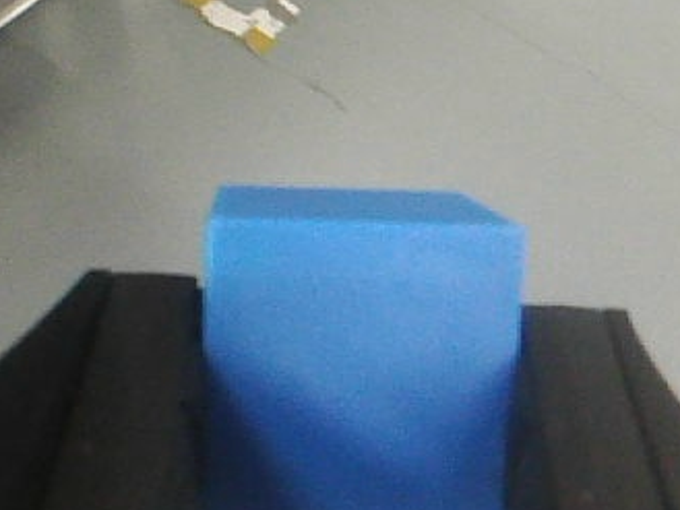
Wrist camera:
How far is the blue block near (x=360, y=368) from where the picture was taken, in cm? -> It's 10.5 cm away.
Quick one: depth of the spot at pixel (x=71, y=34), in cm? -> Maybe 128.1 cm.
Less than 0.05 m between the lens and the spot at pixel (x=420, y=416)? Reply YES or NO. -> NO
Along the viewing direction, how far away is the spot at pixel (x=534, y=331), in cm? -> I'd estimate 10.8 cm.
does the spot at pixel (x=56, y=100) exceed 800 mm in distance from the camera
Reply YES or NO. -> YES
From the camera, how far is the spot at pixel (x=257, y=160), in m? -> Depth: 1.001 m.
